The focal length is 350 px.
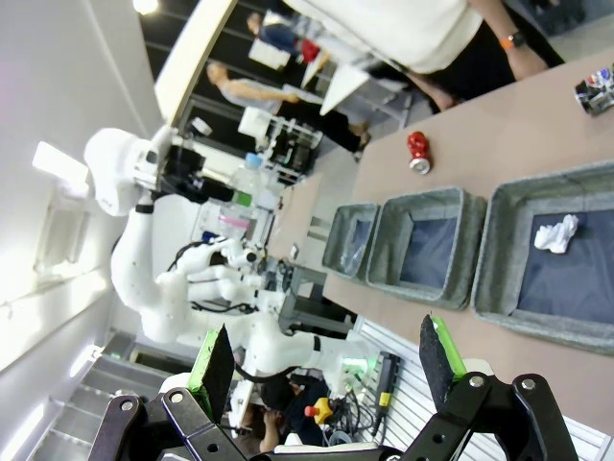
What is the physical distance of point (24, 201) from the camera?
5.958 ft

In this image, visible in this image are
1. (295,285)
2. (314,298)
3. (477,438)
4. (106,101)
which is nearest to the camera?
(477,438)

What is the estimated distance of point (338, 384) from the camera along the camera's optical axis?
1.079 metres

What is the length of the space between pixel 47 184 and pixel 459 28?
266.4cm

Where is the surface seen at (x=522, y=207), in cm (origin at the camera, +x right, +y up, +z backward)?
(36.8, 5.0, -51.8)

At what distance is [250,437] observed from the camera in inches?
75.69

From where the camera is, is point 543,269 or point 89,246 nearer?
point 543,269

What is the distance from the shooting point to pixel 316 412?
45.82 inches

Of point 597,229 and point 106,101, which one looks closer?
point 597,229

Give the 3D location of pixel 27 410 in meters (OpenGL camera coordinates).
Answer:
(-2.473, -1.540, -2.144)

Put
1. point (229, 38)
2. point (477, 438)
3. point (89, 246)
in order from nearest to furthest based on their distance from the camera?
point (477, 438) < point (89, 246) < point (229, 38)

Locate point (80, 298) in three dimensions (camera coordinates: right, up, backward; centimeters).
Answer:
(-238.9, -64.4, -319.7)

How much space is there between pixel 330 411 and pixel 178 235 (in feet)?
16.665

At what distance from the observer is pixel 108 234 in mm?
3979

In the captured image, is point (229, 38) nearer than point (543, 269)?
No

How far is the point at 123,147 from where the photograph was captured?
578 mm

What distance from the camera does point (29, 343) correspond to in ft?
6.853

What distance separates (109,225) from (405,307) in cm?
412.6

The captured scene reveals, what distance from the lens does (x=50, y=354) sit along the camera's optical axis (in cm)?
267.7

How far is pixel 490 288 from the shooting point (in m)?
0.512

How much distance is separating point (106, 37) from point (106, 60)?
0.757 feet

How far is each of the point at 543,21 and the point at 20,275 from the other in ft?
12.255

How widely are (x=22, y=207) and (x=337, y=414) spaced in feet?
7.384
